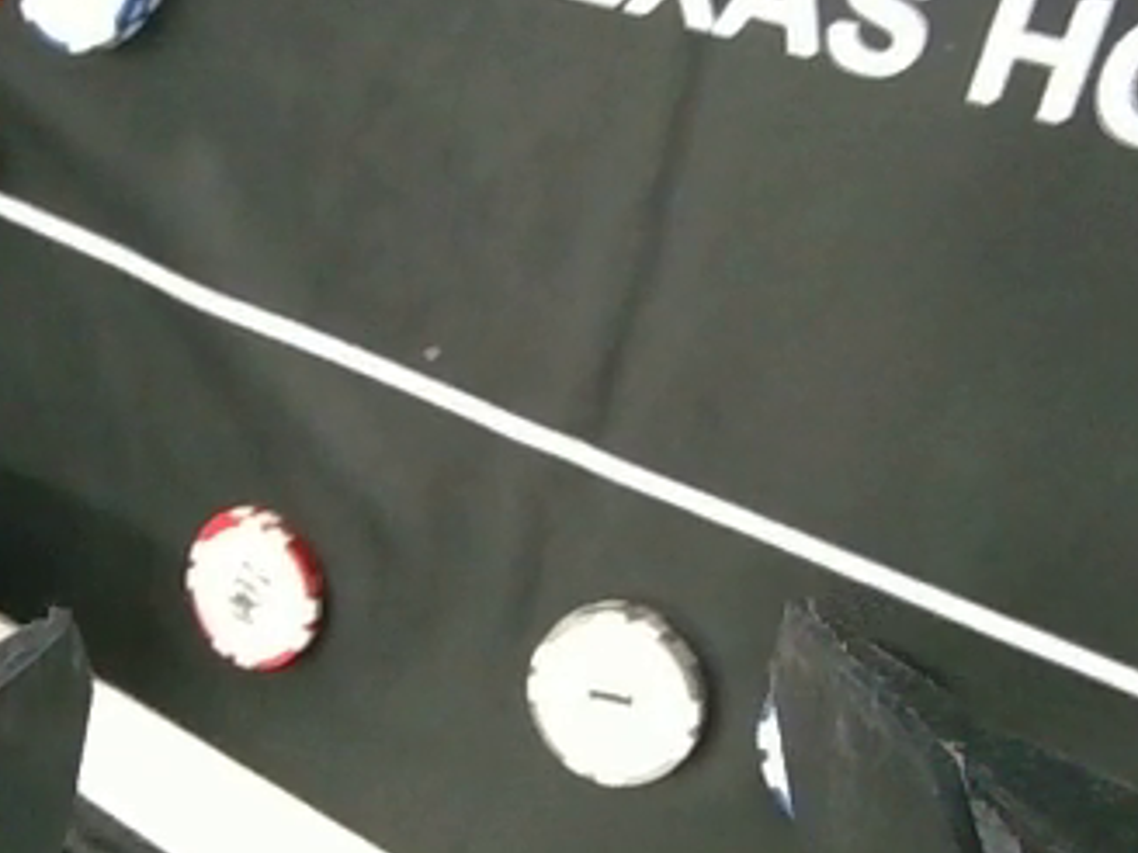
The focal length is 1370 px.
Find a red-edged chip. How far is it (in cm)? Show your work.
Location: (255, 577)
Edges: (255, 507), (255, 670)
Span in pixels = 670 - 507 = 163 px
Physical span ≈ 4.3 cm
Depth = focal length · physical span / span in pixels = 1370 · 4.3 / 163 = 36.1 cm
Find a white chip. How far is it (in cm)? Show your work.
Location: (619, 698)
Edges: (615, 605), (615, 785)
Span in pixels = 785 - 605 = 180 px
Physical span ≈ 4.1 cm
Depth = focal length · physical span / span in pixels = 1370 · 4.1 / 180 = 31.2 cm
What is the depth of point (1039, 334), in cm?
25.4
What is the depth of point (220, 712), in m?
0.375
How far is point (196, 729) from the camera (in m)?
0.381
